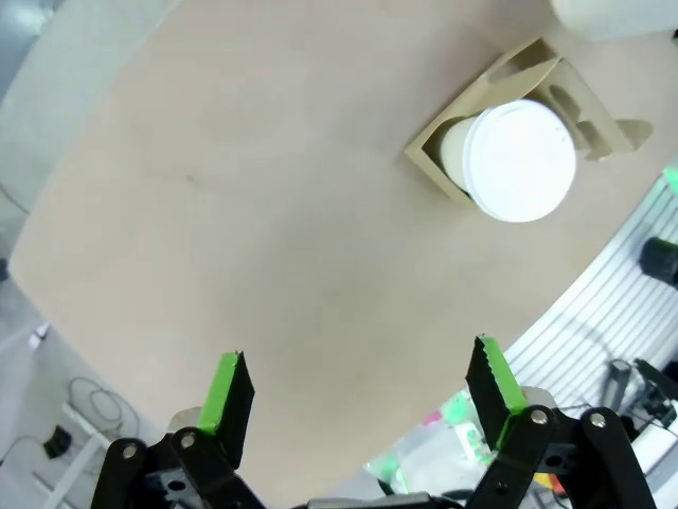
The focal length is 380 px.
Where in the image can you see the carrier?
[593,111]

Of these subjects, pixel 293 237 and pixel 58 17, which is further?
pixel 58 17

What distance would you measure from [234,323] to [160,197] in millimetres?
179

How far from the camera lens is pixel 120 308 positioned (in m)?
0.456

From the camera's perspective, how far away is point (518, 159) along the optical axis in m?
0.245

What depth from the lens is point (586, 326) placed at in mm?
618

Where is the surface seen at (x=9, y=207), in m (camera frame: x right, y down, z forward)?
(-1.566, -0.250, 1.330)

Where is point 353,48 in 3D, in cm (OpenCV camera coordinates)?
(1.6, -23.4, 38.2)

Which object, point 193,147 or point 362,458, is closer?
point 193,147

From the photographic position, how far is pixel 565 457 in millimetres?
83

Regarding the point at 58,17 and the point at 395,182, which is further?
the point at 58,17

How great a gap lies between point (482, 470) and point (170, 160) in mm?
666

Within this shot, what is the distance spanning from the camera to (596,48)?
1.208 ft

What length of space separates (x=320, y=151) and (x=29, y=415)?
2.550 meters

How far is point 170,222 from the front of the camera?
430 mm

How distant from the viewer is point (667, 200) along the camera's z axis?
557 millimetres

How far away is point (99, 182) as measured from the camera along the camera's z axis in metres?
0.417

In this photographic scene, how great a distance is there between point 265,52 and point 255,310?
0.302 metres
